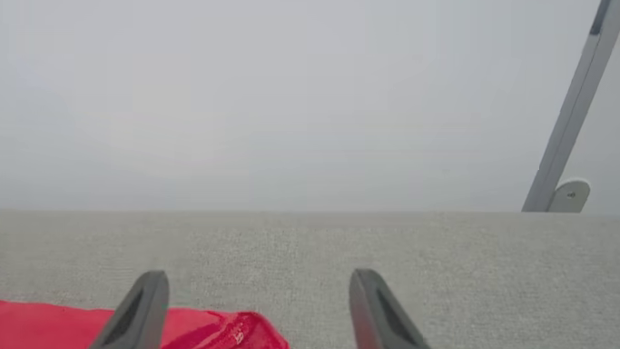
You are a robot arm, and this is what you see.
> The spot at pixel (193, 337) — depth in millimetres? A rough figure will do.
236
> So how far away from us is the spot at pixel (518, 313) in this picture in millimetres? A rough figure will do.
299
> What's the z-distance of the spot at pixel (102, 84) from the camera in millimetres? A rough figure will do.
495
> Determine whether the spot at pixel (93, 131) is positioned at a distance of less than 400 millimetres from the camera.
nope
> What is the true 3D distance from the spot at pixel (518, 313) to the spot at pixel (93, 131) in millimetres? A rough figure will do.
473
